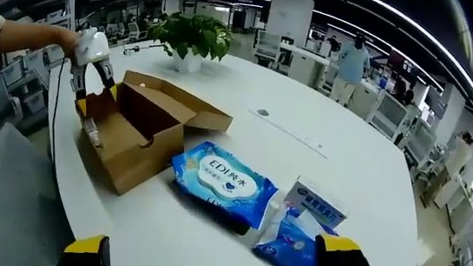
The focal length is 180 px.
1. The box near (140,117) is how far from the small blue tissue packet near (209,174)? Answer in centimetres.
25.0 cm
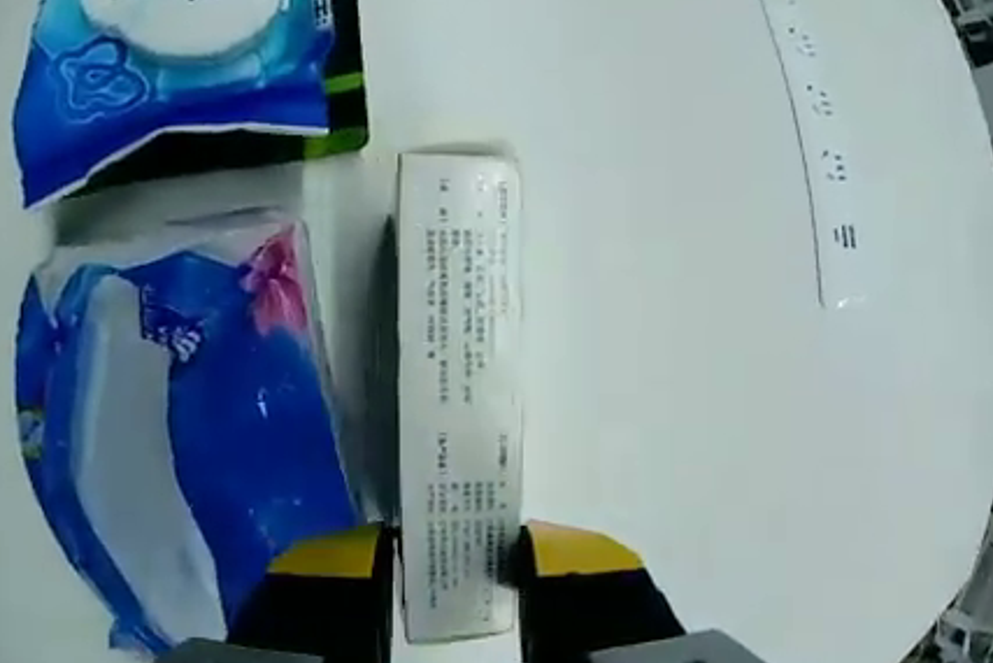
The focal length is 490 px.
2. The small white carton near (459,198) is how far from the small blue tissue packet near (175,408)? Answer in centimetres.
7.8 cm
